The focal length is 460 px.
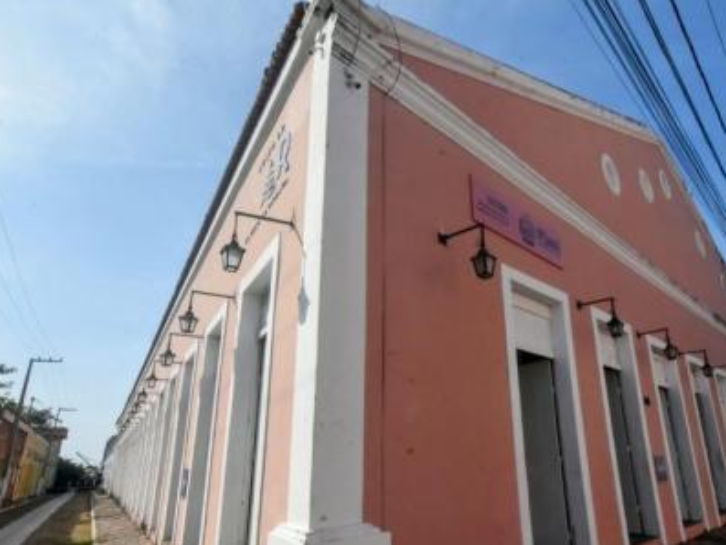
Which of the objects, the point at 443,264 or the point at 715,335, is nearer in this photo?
the point at 443,264

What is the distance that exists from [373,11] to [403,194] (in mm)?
1760

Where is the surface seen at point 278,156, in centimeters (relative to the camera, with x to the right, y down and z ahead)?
(-87, -123, 517)

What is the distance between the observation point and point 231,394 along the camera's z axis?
506cm

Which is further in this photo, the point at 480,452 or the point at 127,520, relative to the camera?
the point at 127,520

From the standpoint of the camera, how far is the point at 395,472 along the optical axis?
3.18 meters

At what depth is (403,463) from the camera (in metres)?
3.24

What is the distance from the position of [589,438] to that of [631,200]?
5.87 metres

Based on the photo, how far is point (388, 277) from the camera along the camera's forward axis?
12.1 feet

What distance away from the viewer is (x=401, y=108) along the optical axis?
179 inches

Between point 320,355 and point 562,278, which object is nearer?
point 320,355

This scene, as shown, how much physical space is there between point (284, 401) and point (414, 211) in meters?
1.97

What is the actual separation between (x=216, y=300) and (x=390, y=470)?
4672 millimetres

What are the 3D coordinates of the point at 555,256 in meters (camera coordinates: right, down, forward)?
(2.48, -0.20, 5.67)

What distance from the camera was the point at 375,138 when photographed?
4168mm

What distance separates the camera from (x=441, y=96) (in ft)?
16.2

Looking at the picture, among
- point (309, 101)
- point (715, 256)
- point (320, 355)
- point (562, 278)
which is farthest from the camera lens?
point (715, 256)

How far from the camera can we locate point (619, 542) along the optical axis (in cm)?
478

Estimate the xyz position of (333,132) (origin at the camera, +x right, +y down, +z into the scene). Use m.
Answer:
(-0.21, -1.10, 3.78)

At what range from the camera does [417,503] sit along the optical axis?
3213 mm

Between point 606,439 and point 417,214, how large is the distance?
150 inches

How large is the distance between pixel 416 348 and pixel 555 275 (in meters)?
2.84

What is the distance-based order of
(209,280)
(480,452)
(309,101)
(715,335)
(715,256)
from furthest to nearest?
1. (715,256)
2. (715,335)
3. (209,280)
4. (309,101)
5. (480,452)
